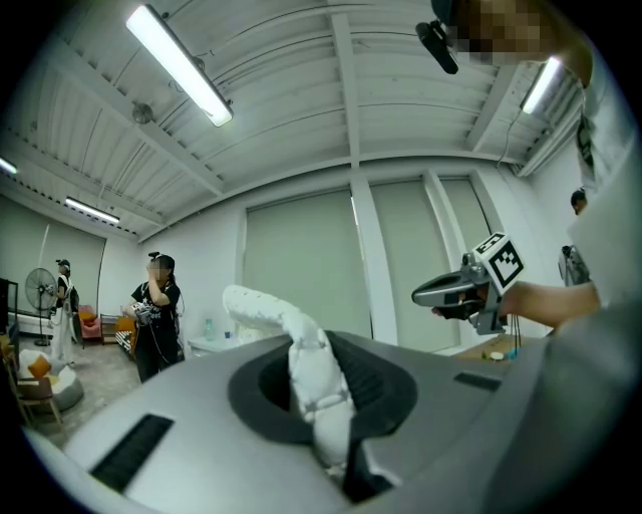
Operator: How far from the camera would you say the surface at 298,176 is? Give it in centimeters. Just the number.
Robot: 193.0
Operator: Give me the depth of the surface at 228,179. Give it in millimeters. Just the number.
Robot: 1906
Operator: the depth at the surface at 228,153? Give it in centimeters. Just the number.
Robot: 148.3
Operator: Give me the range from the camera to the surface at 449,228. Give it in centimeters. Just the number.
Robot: 141.5
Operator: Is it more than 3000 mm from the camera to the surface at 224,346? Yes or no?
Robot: No.
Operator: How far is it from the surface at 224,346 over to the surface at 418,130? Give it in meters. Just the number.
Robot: 3.191
